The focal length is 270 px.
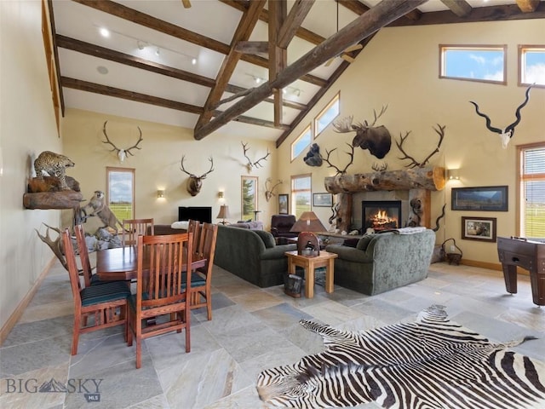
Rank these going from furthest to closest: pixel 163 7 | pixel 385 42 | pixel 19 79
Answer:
1. pixel 385 42
2. pixel 163 7
3. pixel 19 79

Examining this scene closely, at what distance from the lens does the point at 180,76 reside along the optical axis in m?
7.47

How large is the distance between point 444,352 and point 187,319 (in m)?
2.39

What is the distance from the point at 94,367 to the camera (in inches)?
87.0

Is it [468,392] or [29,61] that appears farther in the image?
[29,61]

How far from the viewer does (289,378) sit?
6.77 ft

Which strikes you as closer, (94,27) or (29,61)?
(29,61)

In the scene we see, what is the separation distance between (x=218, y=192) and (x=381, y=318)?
7.78 metres

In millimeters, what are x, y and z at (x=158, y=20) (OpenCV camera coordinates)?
(-2563, -4138, 5984)

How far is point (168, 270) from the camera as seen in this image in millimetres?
2326

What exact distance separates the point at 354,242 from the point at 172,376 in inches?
160

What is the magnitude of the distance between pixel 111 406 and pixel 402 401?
1983mm

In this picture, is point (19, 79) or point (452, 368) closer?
point (452, 368)

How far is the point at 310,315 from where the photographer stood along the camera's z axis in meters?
3.20

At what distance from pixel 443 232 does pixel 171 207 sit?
7.99 m

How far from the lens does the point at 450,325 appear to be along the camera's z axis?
9.75 feet

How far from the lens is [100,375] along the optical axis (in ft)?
6.92

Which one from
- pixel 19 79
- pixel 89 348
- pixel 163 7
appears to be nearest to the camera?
pixel 89 348

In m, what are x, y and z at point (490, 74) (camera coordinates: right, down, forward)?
(4.42, -2.64, 5.39)

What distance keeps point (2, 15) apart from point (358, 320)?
476cm

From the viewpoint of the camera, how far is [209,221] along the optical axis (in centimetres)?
952

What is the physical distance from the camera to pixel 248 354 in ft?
7.85

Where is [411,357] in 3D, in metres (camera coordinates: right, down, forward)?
(1.25, 1.37, 2.38)
